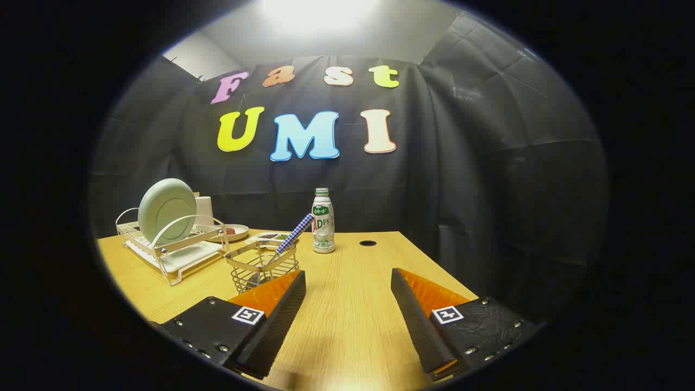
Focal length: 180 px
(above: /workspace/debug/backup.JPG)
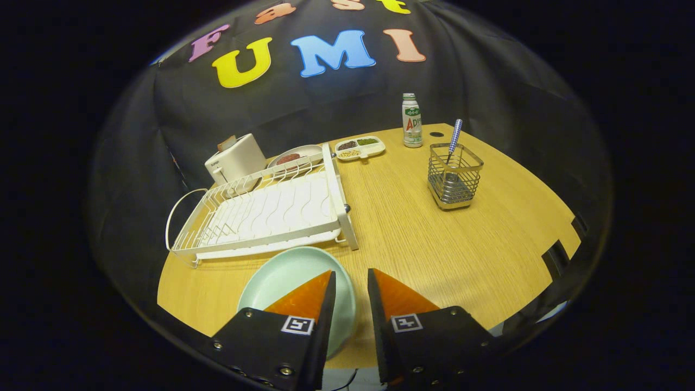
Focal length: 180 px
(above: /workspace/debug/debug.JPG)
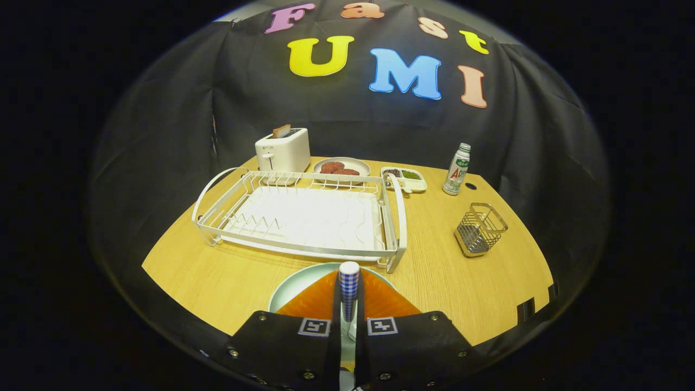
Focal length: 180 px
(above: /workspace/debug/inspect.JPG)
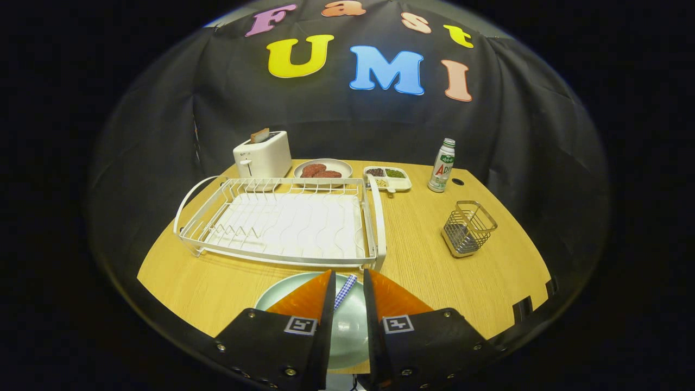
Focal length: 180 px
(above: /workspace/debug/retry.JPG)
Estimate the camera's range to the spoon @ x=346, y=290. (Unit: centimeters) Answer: Around 23.1 centimeters.
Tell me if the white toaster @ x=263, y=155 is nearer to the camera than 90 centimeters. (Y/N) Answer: Y.
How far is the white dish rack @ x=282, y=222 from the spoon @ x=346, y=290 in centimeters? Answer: Around 24.1 centimeters.
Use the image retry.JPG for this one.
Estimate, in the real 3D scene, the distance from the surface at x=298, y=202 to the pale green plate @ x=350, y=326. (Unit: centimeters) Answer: Around 36.4 centimeters.
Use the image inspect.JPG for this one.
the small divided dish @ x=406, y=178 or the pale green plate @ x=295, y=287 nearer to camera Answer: The pale green plate.
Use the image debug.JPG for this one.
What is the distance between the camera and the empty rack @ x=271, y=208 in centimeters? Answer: Around 39.0 centimeters.
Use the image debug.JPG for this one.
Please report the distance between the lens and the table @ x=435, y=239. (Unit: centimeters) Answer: Around 23.5 centimeters.
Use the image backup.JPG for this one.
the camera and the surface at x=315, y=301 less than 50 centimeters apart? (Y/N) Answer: Y.
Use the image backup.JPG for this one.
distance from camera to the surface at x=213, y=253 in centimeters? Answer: Around 32.9 centimeters.
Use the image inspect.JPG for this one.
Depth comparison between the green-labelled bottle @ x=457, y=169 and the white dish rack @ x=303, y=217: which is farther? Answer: The green-labelled bottle.
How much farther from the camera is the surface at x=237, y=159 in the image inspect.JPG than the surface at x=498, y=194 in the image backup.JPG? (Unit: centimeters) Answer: 33.5 centimeters.
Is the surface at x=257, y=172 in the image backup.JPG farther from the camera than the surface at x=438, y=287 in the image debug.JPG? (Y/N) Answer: Y.
